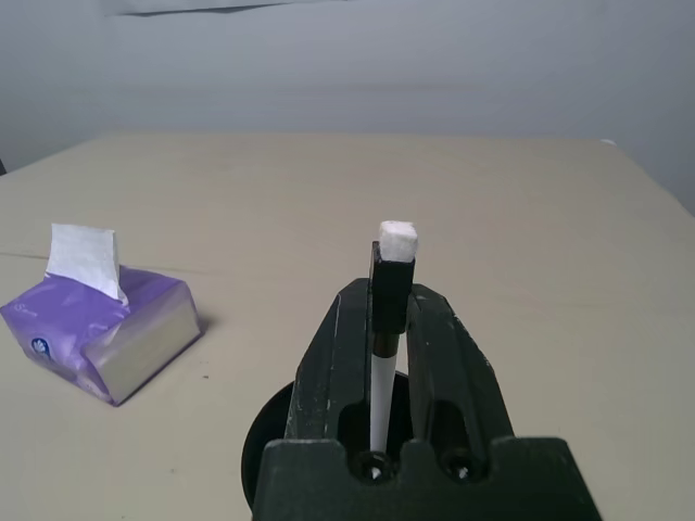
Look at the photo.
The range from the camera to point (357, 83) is 4.4 feet.
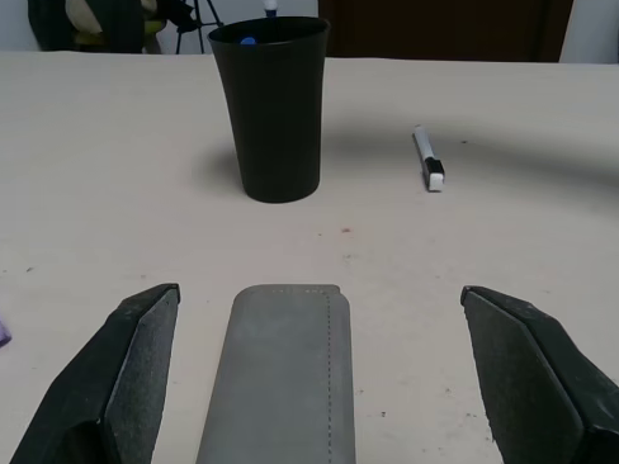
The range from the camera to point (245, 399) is 0.6 feet.
